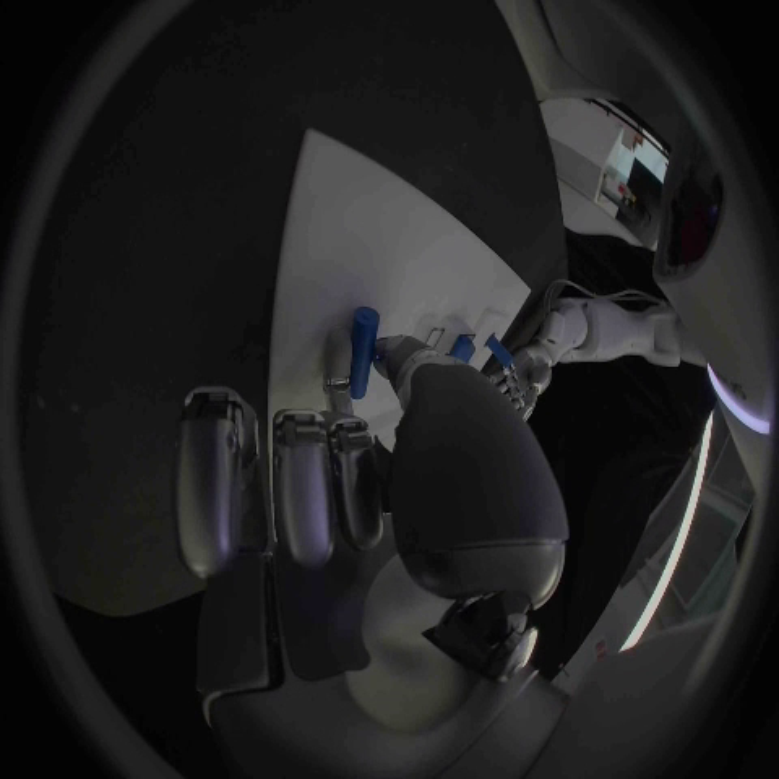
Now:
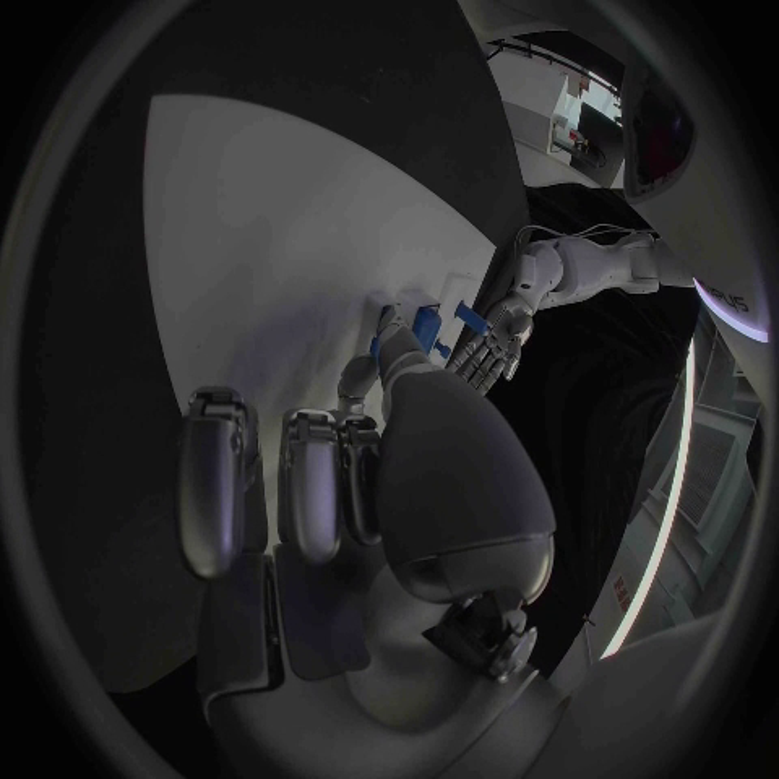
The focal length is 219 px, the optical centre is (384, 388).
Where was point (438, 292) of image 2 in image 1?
[475, 324]
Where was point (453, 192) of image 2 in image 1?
[501, 241]
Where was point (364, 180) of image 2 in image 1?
[434, 227]
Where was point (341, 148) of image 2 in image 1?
[423, 200]
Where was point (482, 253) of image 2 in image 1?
[518, 293]
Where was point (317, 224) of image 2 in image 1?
[395, 256]
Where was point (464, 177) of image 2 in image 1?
[513, 229]
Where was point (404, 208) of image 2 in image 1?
[460, 252]
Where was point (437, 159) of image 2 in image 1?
[492, 214]
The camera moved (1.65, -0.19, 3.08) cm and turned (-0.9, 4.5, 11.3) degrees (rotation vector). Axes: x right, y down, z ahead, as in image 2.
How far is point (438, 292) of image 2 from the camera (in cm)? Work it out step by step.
Match in image 1: (475, 324)
Lens distortion: too large to triangulate
Estimated depth ~ 23.0 cm
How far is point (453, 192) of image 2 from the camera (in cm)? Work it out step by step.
Match in image 1: (501, 241)
Lens distortion: too large to triangulate
Estimated depth ~ 15.8 cm
